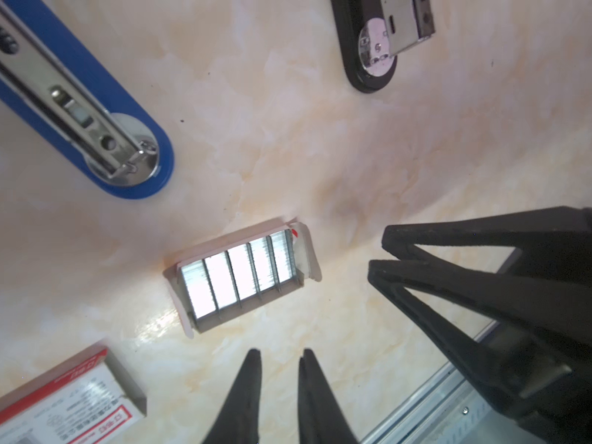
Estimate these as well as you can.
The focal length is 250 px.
Input: how far away is the black stapler at (376,50) from the camera in this shot
Output: Depth: 150 mm.
Input: how far away is the staples at (239,280) from the camera in this shot
Output: Depth: 149 mm.
Input: how far away is the blue stapler at (87,111) from the camera in this shot
Output: Depth: 81 mm.
Input: how far away is the tabletop at (355,161) from the camera in this shot
Output: Depth: 172 mm.
Input: how far away is the open card tray at (309,252) from the camera in this shot
Output: Depth: 164 mm.
Input: how far away is point (310,389) from the camera in this shot
Output: Depth: 72 mm.
Input: Determine whether point (423,393) or point (343,144) is closer to the camera.
Output: Point (343,144) is closest.
Input: I'd like the distance from the camera to point (461,158).
Output: The camera is 222 mm from point (461,158).
